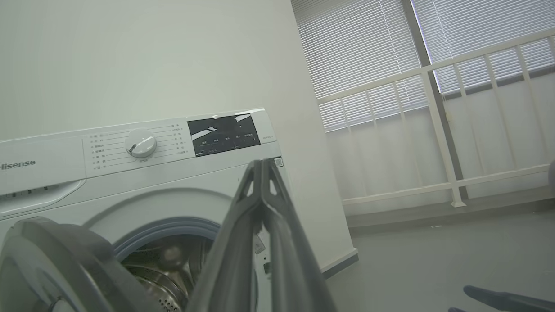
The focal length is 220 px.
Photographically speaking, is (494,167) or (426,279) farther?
(494,167)

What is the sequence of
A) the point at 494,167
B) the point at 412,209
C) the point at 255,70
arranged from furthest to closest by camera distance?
the point at 412,209 → the point at 494,167 → the point at 255,70

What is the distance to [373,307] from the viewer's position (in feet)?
3.034

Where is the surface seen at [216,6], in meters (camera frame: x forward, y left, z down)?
(1.059, 0.306, -0.749)

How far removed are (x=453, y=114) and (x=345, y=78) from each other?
78.7cm

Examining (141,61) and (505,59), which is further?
(505,59)

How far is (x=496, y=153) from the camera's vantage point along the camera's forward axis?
143.9 cm

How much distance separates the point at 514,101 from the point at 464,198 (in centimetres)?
70.5

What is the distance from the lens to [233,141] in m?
0.496

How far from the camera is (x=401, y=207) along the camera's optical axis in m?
1.725

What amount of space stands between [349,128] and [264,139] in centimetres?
140.3

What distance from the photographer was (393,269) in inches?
44.95

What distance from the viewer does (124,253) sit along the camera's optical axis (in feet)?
1.294

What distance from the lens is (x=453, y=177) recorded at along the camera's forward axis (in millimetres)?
1550

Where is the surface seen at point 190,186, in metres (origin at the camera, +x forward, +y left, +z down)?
(0.446, 0.179, 0.061)

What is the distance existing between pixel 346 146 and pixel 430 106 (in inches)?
25.22

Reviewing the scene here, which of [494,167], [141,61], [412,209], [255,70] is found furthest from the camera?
[412,209]

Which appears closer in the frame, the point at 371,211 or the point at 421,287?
the point at 421,287

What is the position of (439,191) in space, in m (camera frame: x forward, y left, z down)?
(1.617, -1.181, 0.257)

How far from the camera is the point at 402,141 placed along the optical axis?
5.435 feet

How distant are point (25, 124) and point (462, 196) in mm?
2343

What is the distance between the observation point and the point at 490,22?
4.357 feet

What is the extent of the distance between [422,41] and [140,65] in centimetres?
174.2
